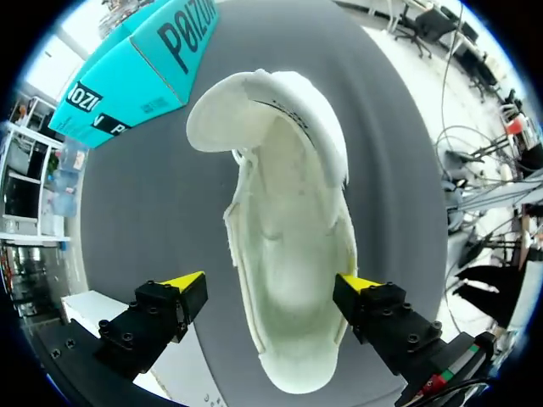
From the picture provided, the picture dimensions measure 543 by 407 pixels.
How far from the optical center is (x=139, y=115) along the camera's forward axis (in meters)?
0.205

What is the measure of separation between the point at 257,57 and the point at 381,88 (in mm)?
213

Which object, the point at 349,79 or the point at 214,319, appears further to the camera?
the point at 349,79

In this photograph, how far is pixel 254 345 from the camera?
0.179 m

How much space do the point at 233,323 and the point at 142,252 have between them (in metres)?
0.162

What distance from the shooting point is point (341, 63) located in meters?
0.212

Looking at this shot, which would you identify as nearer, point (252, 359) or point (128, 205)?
point (252, 359)

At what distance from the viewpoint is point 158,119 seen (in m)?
0.225

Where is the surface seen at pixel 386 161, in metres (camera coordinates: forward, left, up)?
(0.191, -0.147, 0.060)

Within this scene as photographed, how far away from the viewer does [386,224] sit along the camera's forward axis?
0.183 m

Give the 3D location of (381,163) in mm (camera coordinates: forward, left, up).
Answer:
(191, -138, 57)

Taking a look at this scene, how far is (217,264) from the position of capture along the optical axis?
0.635 feet

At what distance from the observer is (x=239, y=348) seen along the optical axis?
0.589 ft

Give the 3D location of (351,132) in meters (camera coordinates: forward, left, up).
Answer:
(0.198, -0.102, 0.096)

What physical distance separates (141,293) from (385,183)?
0.813 ft

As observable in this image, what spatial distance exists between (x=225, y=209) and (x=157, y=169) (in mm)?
125

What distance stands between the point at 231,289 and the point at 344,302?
5.65 inches

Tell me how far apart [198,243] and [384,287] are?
0.193 m

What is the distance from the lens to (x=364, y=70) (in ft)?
0.683

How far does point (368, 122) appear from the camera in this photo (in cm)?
19.8

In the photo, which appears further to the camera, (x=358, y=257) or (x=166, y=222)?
(x=166, y=222)
